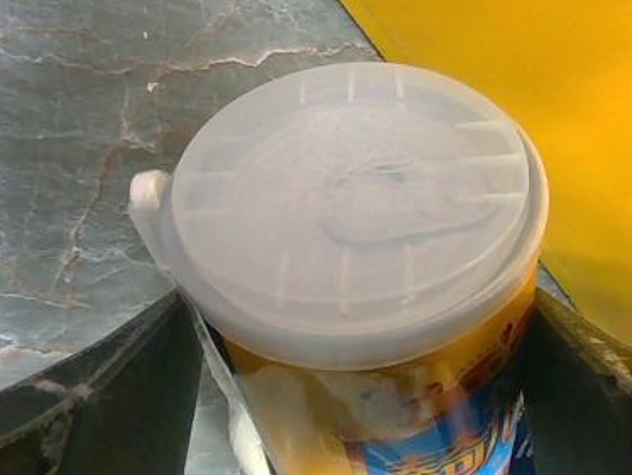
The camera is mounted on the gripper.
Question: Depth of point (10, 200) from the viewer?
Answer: Its depth is about 0.179 metres.

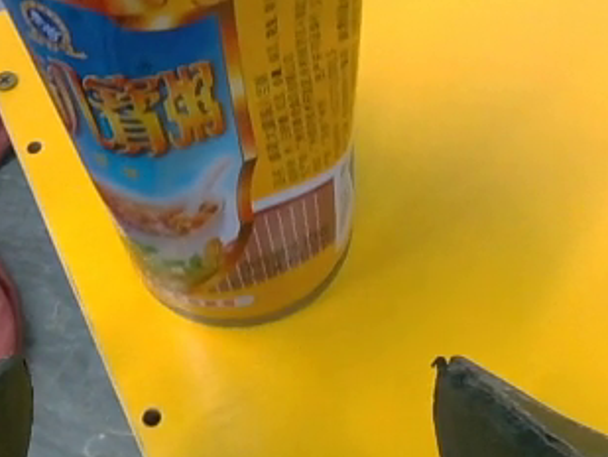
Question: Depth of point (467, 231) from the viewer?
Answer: Its depth is about 0.218 metres.

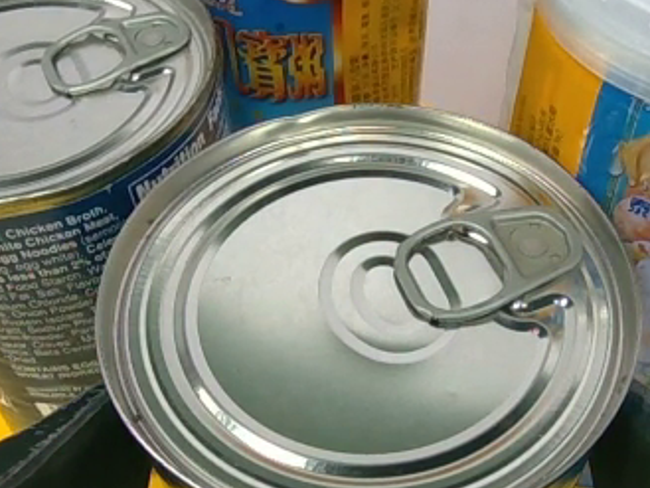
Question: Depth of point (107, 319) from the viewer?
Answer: Its depth is about 0.119 metres.

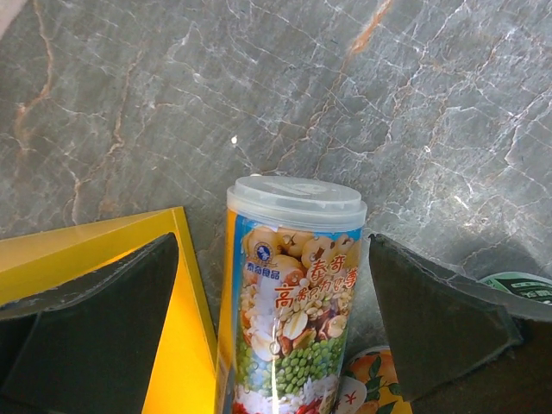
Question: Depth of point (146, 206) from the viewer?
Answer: Its depth is about 0.225 metres.

